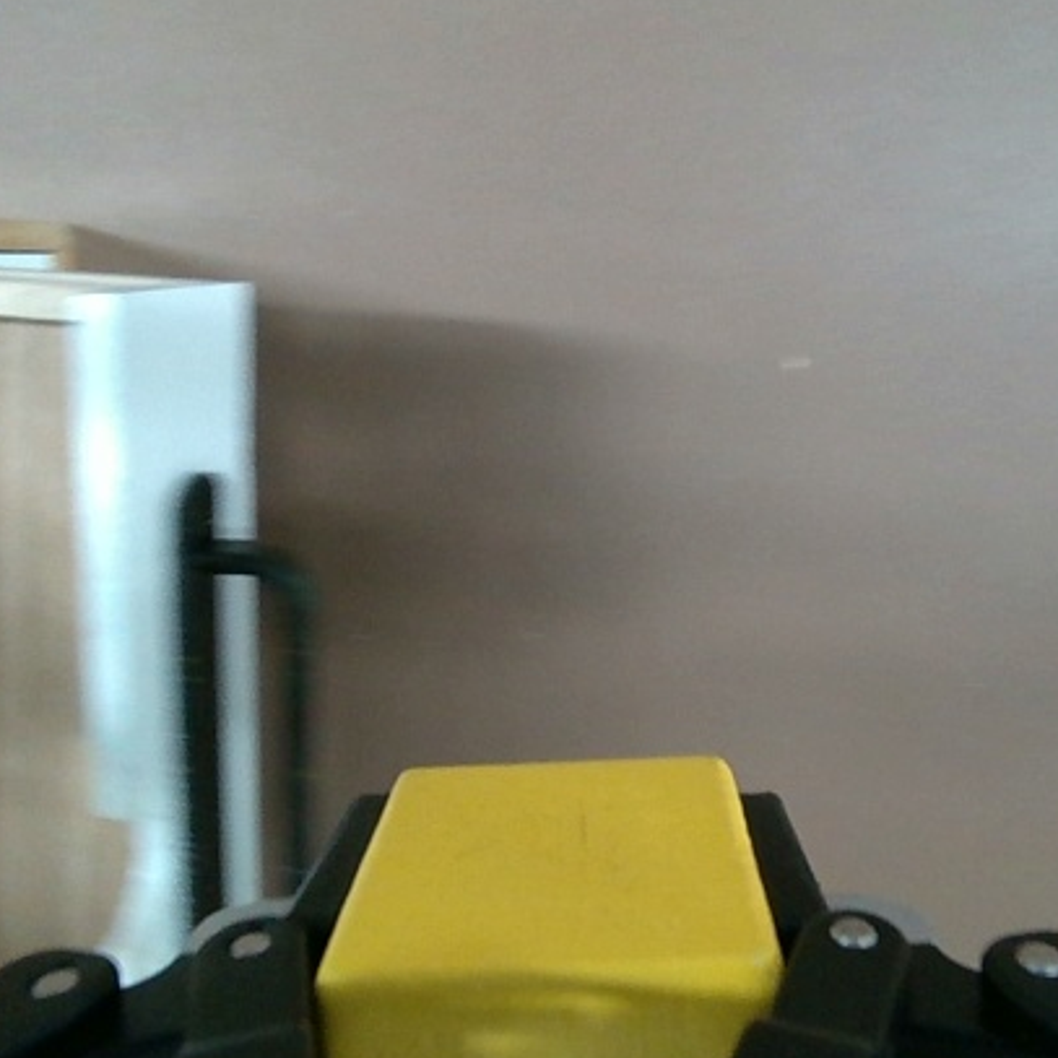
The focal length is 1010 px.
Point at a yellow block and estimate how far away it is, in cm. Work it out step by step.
Location: (557, 924)
Opposite edges: (336, 925), (770, 925)
Apparent size = 770 - 336 = 434 px
Physical size ≈ 4.9 cm
Distance = focal length * physical size / apparent size = 1010 * 4.9 / 434 = 11.4 cm
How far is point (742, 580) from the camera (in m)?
0.44
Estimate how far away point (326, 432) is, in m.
0.43
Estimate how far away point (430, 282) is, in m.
0.42
